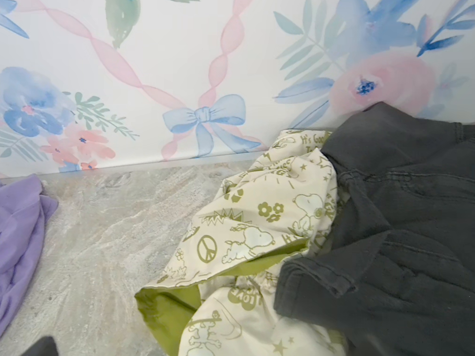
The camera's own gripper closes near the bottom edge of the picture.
How far forward along the gripper's pointing direction does the dark grey-black garment at column 464, row 271 sit relative to the gripper's fingertips? 17 centimetres ahead.
Which way should the end effector shift to line up with the dark grey-black garment at column 464, row 271, left or right? Going by the photo, right.
